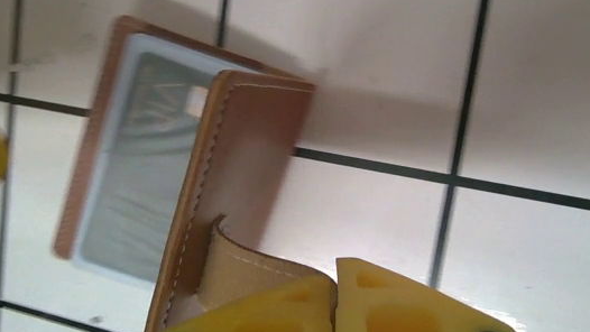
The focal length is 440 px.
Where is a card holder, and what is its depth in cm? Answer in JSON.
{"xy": [180, 101], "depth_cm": 17.2}
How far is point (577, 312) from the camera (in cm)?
16.2
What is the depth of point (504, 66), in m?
0.161
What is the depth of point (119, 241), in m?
0.181
